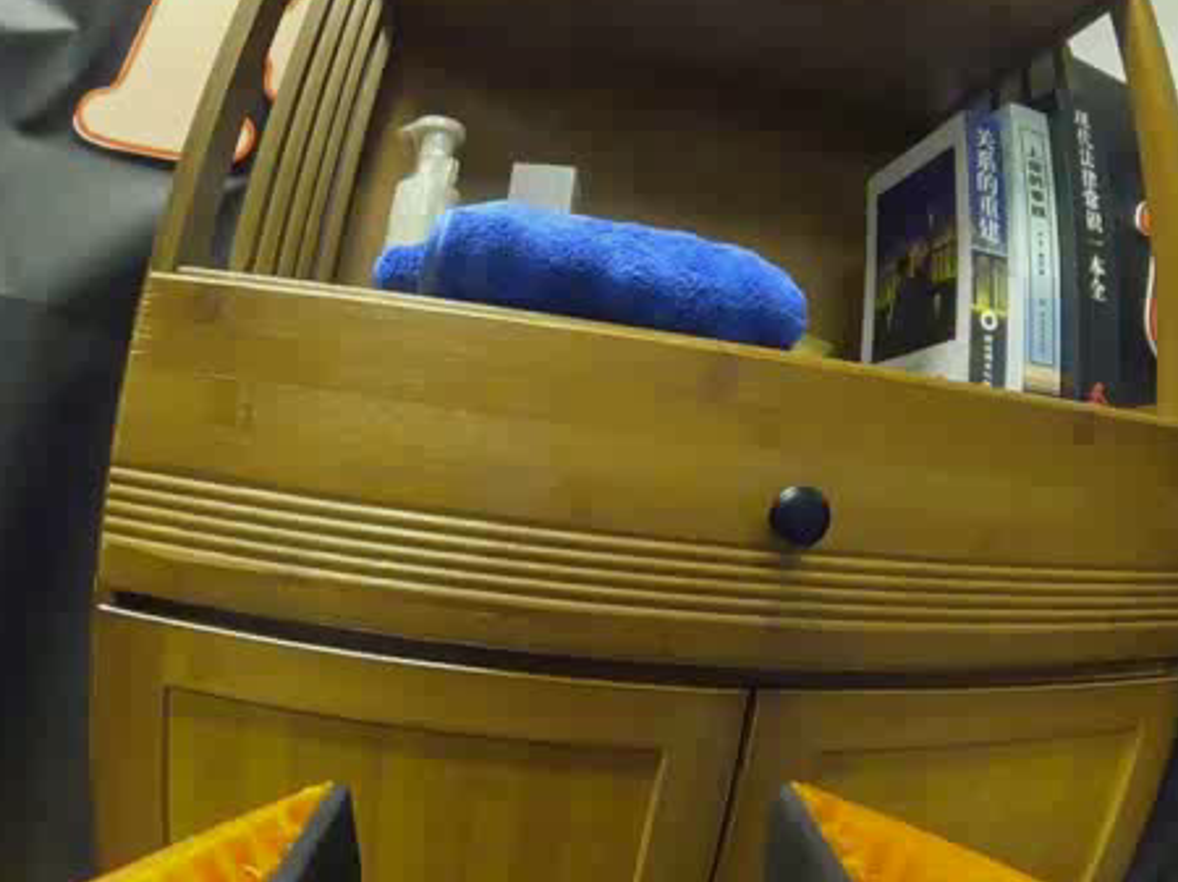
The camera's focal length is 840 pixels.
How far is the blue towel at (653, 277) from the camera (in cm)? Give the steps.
Real size ≈ 16.7 cm
Edges: (424, 242), (801, 300)
Size in pixels = √((801 − 424)² + (300 − 242)²) = 381 px
Depth = focal length × real size / size in pixels = 840 × 16.7 / 381 = 36.8 cm
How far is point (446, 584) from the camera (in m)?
0.300
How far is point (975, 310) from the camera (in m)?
0.474
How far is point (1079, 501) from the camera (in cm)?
32.7
